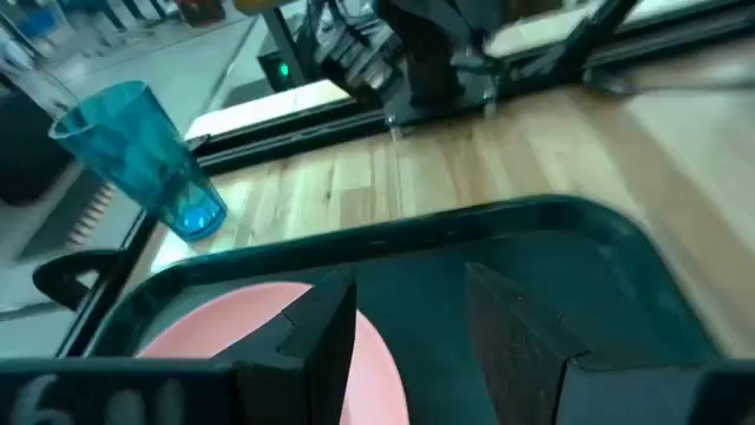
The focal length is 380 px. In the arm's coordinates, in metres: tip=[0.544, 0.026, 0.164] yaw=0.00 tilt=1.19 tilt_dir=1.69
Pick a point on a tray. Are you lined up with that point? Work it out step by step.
Tray: pixel (578, 257)
Where the gripper would land if it went straight down: below the picture
Error right in the picture ≈ 0.097 m
Error up in the picture ≈ 0.125 m
Picture right, in the arm's axes = (cos(yaw), sin(yaw)) = (cos(0.00), sin(0.00)) = (1.000, 0.000)
Picture up, in the arm's axes = (-sin(yaw), cos(yaw)) = (0.000, 1.000)
Move = error right · picture right + error up · picture up = 0.097 · (1.000, 0.000) + 0.125 · (0.000, 1.000) = (0.097, 0.125) m
Goal = tip + move = (0.544, 0.026) + (0.097, 0.125) = (0.641, 0.151) m
Distance to move = √(0.097² + 0.125²) = 0.158 m
Lined up (within 0.02 m)? 0.158 ≥ 0.02, so no
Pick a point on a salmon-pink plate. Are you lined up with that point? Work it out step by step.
Salmon-pink plate: pixel (218, 324)
Where the gripper would land if it went straight down: below the picture
Error right in the picture ≈ -0.196 m
Error up in the picture ≈ 0.105 m
Picture right, in the arm's axes = (cos(yaw), sin(yaw)) = (cos(0.00), sin(0.00)) = (1.000, 0.000)
Picture up, in the arm's axes = (-sin(yaw), cos(yaw)) = (0.000, 1.000)
Move = error right · picture right + error up · picture up = -0.196 · (1.000, 0.000) + 0.105 · (0.000, 1.000) = (-0.196, 0.105) m
Goal = tip + move = (0.544, 0.026) + (-0.196, 0.105) = (0.348, 0.131) m
Distance to move = √((-0.196)² + 0.105²) = 0.222 m
Lined up (within 0.02 m)? 0.222 ≥ 0.02, so no
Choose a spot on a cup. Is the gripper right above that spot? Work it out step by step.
Cup: pixel (116, 131)
Where the gripper would land if it went straight down: below the picture
Error right in the picture ≈ -0.251 m
Error up in the picture ≈ 0.221 m
Picture right, in the arm's axes = (cos(yaw), sin(yaw)) = (cos(0.00), sin(0.00)) = (1.000, 0.000)
Picture up, in the arm's axes = (-sin(yaw), cos(yaw)) = (0.000, 1.000)
Move = error right · picture right + error up · picture up = -0.251 · (1.000, 0.000) + 0.221 · (0.000, 1.000) = (-0.251, 0.221) m
Goal = tip + move = (0.544, 0.026) + (-0.251, 0.221) = (0.293, 0.247) m
Distance to move = √((-0.251)² + 0.221²) = 0.334 m
Lined up (within 0.02 m)? 0.334 ≥ 0.02, so no
